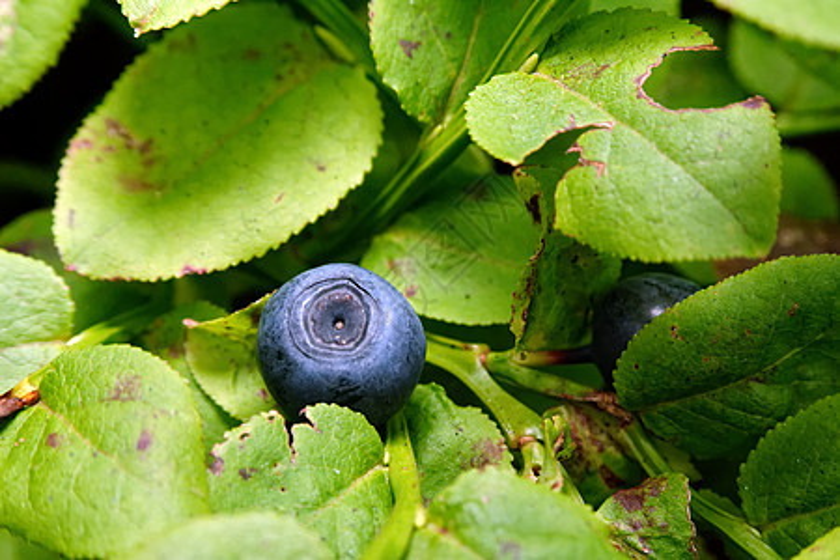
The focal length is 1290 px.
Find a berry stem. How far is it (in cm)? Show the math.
Position in the image: (503, 411)
Edges: (430, 333), (581, 501)
Span in pixels = √((581 - 430)² + (501 - 333)²) = 226 px
Real span ≈ 1.2 cm
Distance = focal length · real span / span in pixels = 1290 · 1.2 / 226 = 6.8 cm
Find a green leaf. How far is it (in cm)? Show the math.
Position in the image: (639, 144)
Edges: (512, 73), (773, 230)
Span in pixels = √((773 - 512)² + (230 - 73)²) = 305 px
Real span ≈ 1.4 cm
Distance = focal length · real span / span in pixels = 1290 · 1.4 / 305 = 5.9 cm
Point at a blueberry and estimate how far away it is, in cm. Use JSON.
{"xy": [340, 344], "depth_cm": 6.1}
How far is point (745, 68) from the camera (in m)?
0.091
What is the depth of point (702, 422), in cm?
6.5
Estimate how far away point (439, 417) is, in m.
0.065
